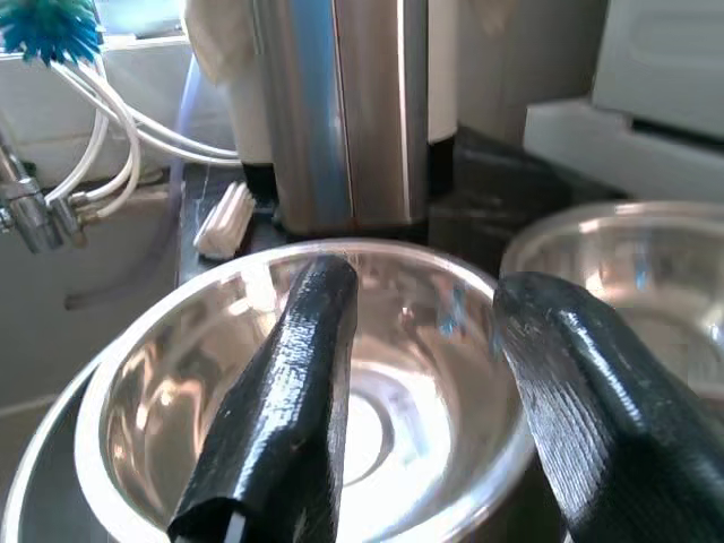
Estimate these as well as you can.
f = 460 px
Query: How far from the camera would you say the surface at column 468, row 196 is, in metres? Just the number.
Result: 0.379
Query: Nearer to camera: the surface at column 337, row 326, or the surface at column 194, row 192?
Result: surface at column 337, row 326
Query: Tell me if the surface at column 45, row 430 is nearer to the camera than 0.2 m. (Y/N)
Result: Y.
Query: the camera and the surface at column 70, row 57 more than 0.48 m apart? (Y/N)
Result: N.
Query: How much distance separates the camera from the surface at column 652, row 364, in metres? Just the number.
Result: 0.062
